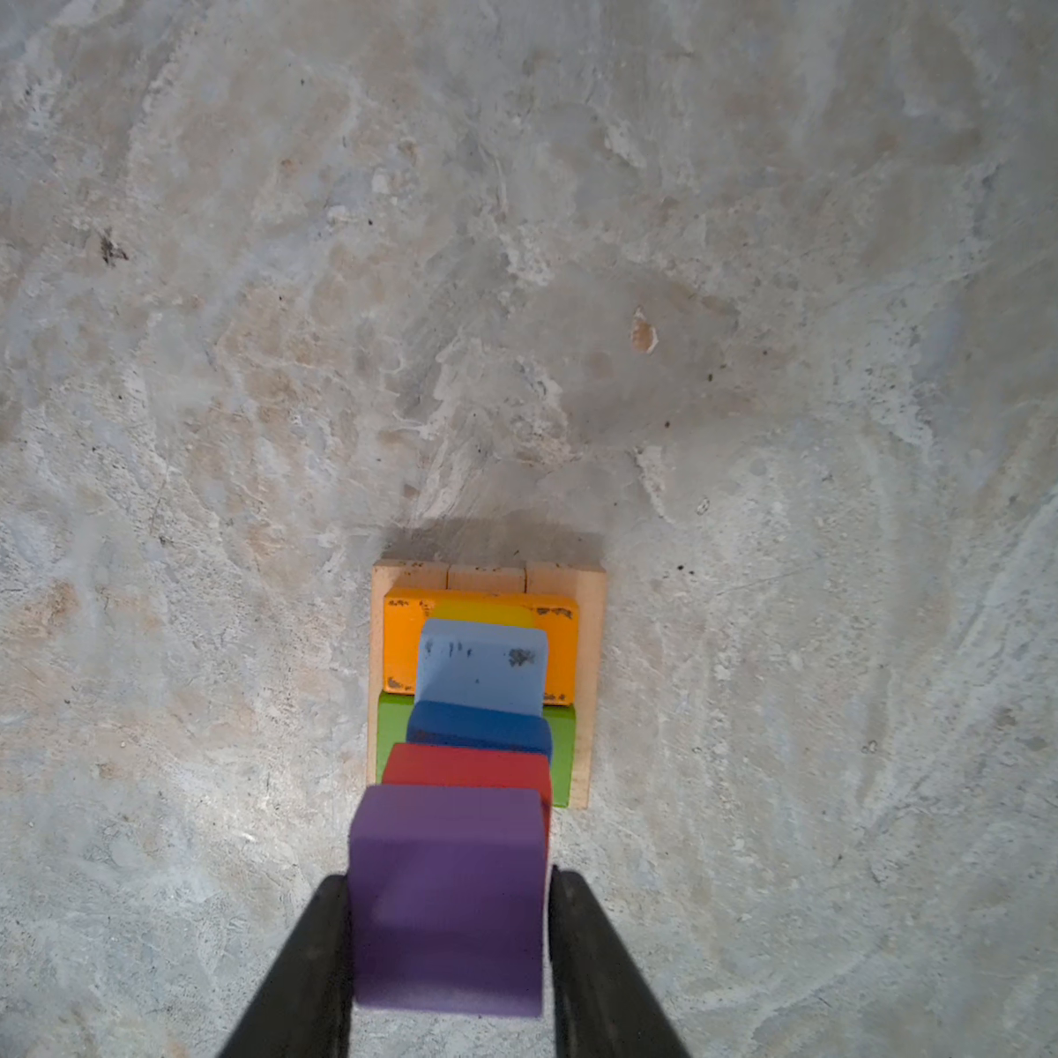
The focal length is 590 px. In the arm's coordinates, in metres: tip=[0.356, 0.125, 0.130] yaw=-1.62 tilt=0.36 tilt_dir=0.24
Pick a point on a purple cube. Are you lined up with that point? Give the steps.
Purple cube: pixel (448, 897)
Going straight down, the gripper lands at: (444, 911)
Offset right in the image ≈ 0.001 m
Offset up in the image ≈ 0.006 m
Image right, in the arm's axes = (cos(yaw), sin(yaw)) = (cos(-1.62), sin(-1.62)) = (-0.049, -0.999)
Image up, in the arm's axes = (-sin(yaw), cos(yaw)) = (0.999, -0.049)
Move = offset right · image right + offset up · image up = 0.001 · (-0.049, -0.999) + 0.006 · (0.999, -0.049) = (0.006, -0.001) m
New position = tip + move = (0.356, 0.125) + (0.006, -0.001) = (0.362, 0.124) m
Length of the move = √(0.006² + (-0.001)²) = 0.006 m
Lined up (within 0.02 m)? 0.006 < 0.02, so yes
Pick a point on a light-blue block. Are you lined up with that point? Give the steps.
Light-blue block: pixel (483, 663)
Going straight down, the gripper lands at: (444, 911)
Offset right in the image ≈ 0.004 m
Offset up in the image ≈ 0.027 m
Image right, in the arm's axes = (cos(yaw), sin(yaw)) = (cos(-1.62), sin(-1.62)) = (-0.049, -0.999)
Image up, in the arm's axes = (-sin(yaw), cos(yaw)) = (0.999, -0.049)
Move = offset right · image right + offset up · image up = 0.004 · (-0.049, -0.999) + 0.027 · (0.999, -0.049) = (0.027, -0.005) m
New position = tip + move = (0.356, 0.125) + (0.027, -0.005) = (0.383, 0.120) m
Length of the move = √(0.027² + (-0.005)²) = 0.027 m
Lined up (within 0.02 m)? 0.027 ≥ 0.02, so no
